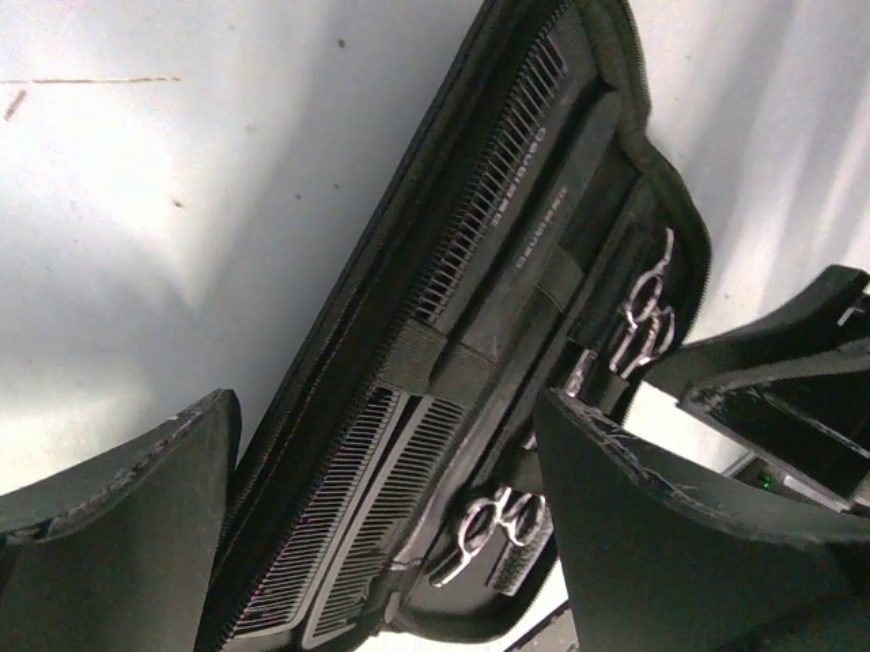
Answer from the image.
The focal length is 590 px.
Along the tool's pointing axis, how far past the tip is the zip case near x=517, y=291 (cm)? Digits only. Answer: 5.6
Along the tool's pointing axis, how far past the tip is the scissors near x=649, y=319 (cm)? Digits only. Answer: 9.9
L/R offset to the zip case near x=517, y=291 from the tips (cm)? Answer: 4.3 right
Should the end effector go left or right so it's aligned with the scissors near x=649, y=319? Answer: right
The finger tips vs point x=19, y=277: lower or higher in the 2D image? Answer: lower
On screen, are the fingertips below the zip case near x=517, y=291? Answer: yes
